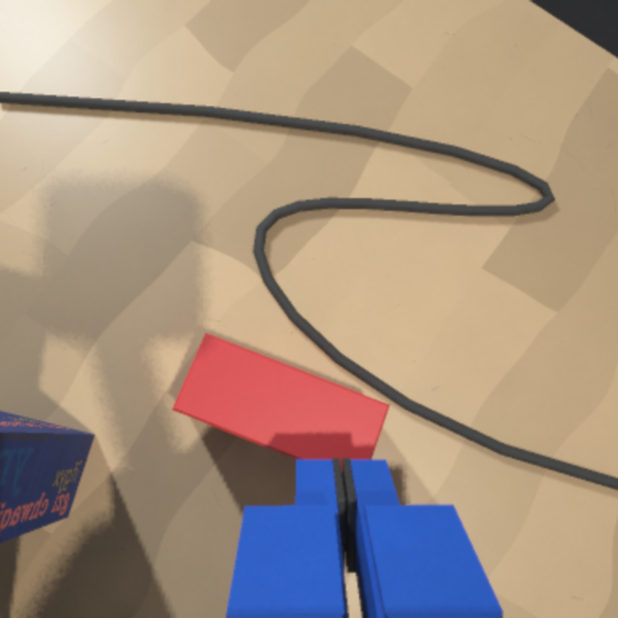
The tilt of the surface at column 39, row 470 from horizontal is 90°.
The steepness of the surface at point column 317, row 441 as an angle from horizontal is 0°.
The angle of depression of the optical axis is 76°.
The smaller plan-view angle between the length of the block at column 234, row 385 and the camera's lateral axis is 21°.
